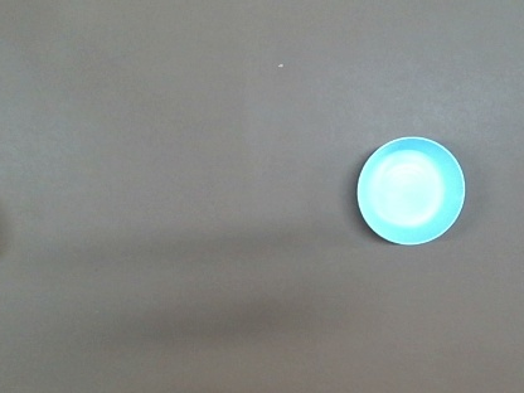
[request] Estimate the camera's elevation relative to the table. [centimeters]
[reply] approx. 58.7 cm
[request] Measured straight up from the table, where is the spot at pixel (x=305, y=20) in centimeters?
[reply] approx. 0.0 cm
